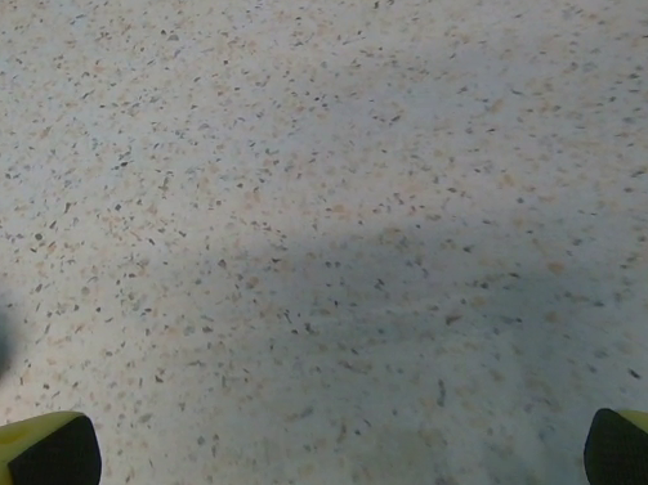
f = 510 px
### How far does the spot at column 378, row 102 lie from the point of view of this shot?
around 20.3 centimeters

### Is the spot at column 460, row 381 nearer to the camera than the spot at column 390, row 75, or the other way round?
the spot at column 460, row 381

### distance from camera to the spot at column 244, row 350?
around 16.7 centimeters

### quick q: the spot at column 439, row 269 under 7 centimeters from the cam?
nope

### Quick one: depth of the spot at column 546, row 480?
around 13.9 centimeters

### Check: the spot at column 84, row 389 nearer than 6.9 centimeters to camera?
nope

